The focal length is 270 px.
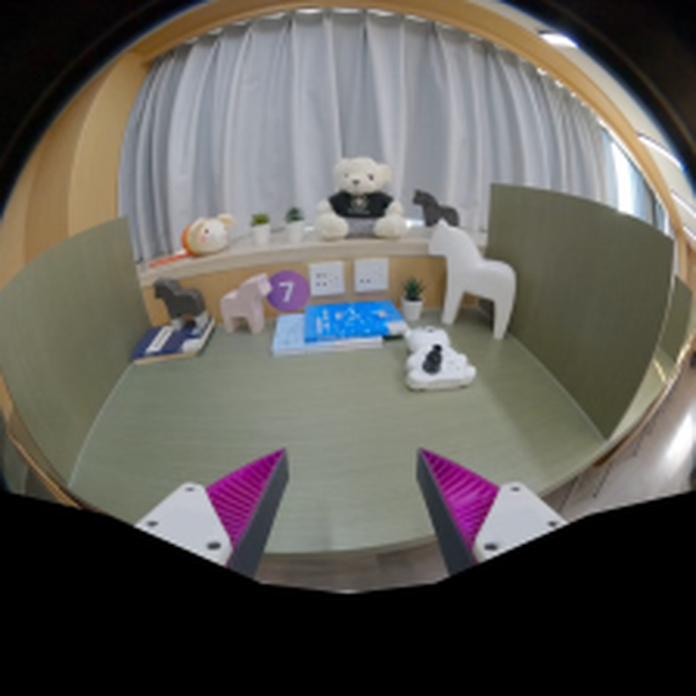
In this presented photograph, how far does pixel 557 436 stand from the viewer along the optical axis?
344 mm

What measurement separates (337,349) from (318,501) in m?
0.350

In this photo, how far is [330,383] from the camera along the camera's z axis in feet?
1.653

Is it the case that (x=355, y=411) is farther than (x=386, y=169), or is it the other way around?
(x=386, y=169)

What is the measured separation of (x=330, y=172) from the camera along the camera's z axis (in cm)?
90.0

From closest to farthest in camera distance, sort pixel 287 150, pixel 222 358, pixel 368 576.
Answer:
pixel 222 358, pixel 368 576, pixel 287 150

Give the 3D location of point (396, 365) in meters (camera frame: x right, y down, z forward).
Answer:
(0.096, 0.036, 0.545)

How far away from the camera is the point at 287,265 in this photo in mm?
664

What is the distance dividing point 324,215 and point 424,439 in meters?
0.584

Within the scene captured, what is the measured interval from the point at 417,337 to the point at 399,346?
0.082 meters

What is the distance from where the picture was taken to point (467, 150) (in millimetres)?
907

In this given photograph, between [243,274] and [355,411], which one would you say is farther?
[243,274]

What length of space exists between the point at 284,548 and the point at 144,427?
0.356m

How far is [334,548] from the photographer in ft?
0.801

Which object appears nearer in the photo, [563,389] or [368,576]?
[563,389]

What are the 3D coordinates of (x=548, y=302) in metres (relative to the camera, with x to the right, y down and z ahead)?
(0.440, -0.097, 0.472)

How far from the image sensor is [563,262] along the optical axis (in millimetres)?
401

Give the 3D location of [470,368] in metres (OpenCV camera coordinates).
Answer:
(0.227, 0.039, 0.470)

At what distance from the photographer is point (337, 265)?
673 mm

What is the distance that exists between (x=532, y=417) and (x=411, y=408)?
0.756 ft

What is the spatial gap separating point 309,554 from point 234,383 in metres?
0.362

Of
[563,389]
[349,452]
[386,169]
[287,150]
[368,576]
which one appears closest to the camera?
[349,452]

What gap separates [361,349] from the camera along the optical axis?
595 millimetres
